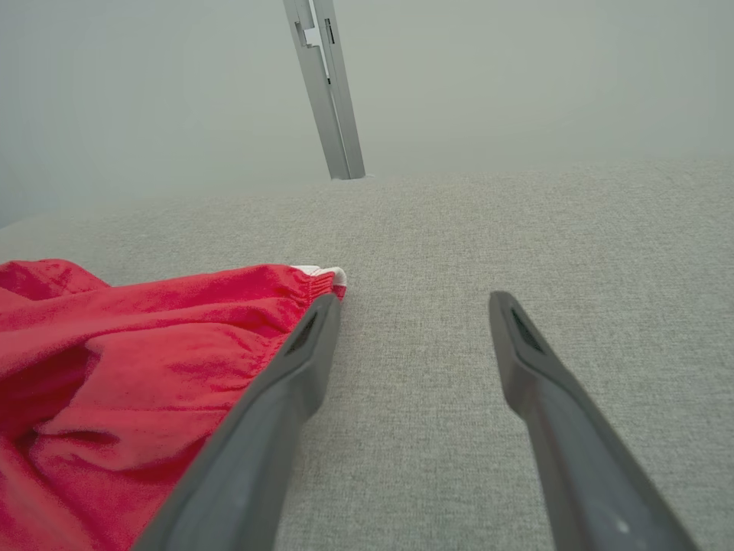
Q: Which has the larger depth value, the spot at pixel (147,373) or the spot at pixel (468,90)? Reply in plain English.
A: Of the spot at pixel (147,373) and the spot at pixel (468,90), the more distant from the viewpoint is the spot at pixel (468,90).
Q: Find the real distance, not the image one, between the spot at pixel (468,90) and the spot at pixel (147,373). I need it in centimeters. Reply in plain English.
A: The straight-line distance between the spot at pixel (468,90) and the spot at pixel (147,373) is 61.8 cm.
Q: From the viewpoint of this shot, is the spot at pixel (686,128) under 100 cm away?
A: Yep
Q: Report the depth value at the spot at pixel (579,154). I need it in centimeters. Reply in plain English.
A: The spot at pixel (579,154) has a depth from the camera of 62.8 cm.
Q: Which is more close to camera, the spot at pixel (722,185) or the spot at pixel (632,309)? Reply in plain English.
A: When the spot at pixel (722,185) and the spot at pixel (632,309) are compared by distance to the camera, the closer is the spot at pixel (632,309).
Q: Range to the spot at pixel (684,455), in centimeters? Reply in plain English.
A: Relative to the camera, the spot at pixel (684,455) sits at a depth of 14.0 cm.
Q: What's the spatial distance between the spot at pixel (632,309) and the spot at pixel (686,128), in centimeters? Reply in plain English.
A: The actual distance between the spot at pixel (632,309) and the spot at pixel (686,128) is close to 59.1 cm.
